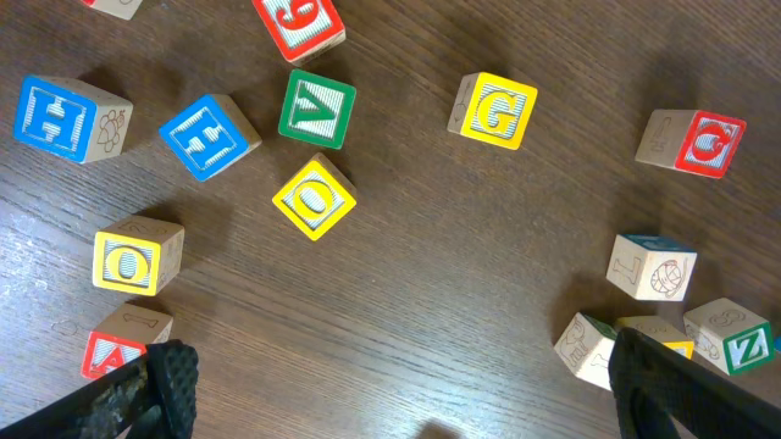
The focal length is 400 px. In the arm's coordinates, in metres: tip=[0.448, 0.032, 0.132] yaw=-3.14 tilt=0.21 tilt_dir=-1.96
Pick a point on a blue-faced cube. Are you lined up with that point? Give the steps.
Blue-faced cube: at (210, 134)
Spot straight below the gripper: (370, 217)
Gap right in the image ≈ -0.074 m
Gap up in the image ≈ 0.048 m
Image right, in the arm's axes = (cos(yaw), sin(yaw)) = (cos(-3.14), sin(-3.14)) = (-1.000, -0.002)
Image up, in the arm's axes = (-sin(yaw), cos(yaw)) = (0.002, -1.000)
Move = gap right · image right + gap up · image up = -0.074 · (-1.000, -0.002) + 0.048 · (0.002, -1.000) = (0.074, -0.048) m
Goal = tip + move = (0.448, 0.032) + (0.074, -0.048) = (0.522, -0.016) m
Distance to move = √(0.074² + (-0.048)²) = 0.088 m
Lined up (within 0.02 m)? 0.088 ≥ 0.02, so no
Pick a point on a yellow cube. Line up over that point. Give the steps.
Yellow cube: at (315, 196)
Spot straight below the gripper: (370, 217)
Gap right in the image ≈ -0.028 m
Gap up in the image ≈ 0.019 m
Image right, in the arm's axes = (cos(yaw), sin(yaw)) = (cos(-3.14), sin(-3.14)) = (-1.000, -0.002)
Image up, in the arm's axes = (-sin(yaw), cos(yaw)) = (0.002, -1.000)
Move = gap right · image right + gap up · image up = -0.028 · (-1.000, -0.002) + 0.019 · (0.002, -1.000) = (0.028, -0.019) m
Goal = tip + move = (0.448, 0.032) + (0.028, -0.019) = (0.476, 0.013) m
Distance to move = √(0.028² + (-0.019)²) = 0.034 m
Already lined up (within 0.02 m)? 0.034 ≥ 0.02, so no
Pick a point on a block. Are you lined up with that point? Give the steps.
Block: at (71, 115)
Spot straight below the gripper: (370, 217)
Gap right in the image ≈ -0.133 m
Gap up in the image ≈ 0.057 m
Image right, in the arm's axes = (cos(yaw), sin(yaw)) = (cos(-3.14), sin(-3.14)) = (-1.000, -0.002)
Image up, in the arm's axes = (-sin(yaw), cos(yaw)) = (0.002, -1.000)
Move = gap right · image right + gap up · image up = -0.133 · (-1.000, -0.002) + 0.057 · (0.002, -1.000) = (0.133, -0.057) m
Goal = tip + move = (0.448, 0.032) + (0.133, -0.057) = (0.581, -0.025) m
Distance to move = √(0.133² + (-0.057)²) = 0.145 m
Lined up (within 0.02 m)? 0.145 ≥ 0.02, so no
